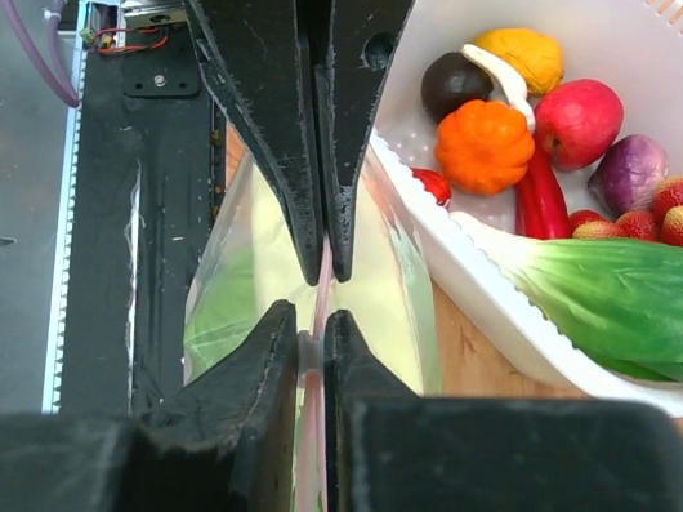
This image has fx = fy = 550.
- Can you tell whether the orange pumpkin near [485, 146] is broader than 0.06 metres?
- Yes.
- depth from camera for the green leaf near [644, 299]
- Roughly 33.3 centimetres.
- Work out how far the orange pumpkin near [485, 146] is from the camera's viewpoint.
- Roughly 44.9 centimetres.
